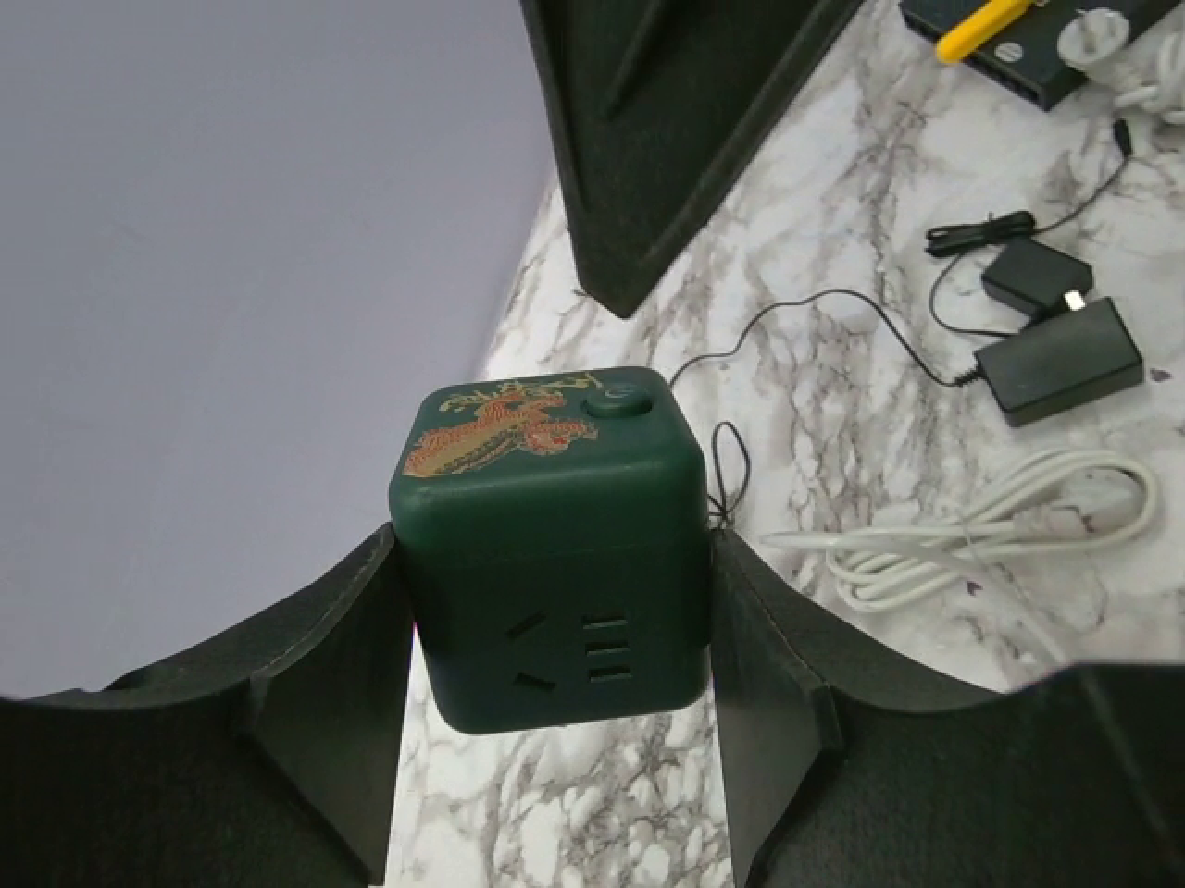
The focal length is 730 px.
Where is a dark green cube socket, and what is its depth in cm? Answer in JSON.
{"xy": [548, 504], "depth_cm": 12.3}
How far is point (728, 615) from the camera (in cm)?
11.3
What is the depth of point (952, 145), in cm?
52.1
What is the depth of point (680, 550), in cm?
13.0
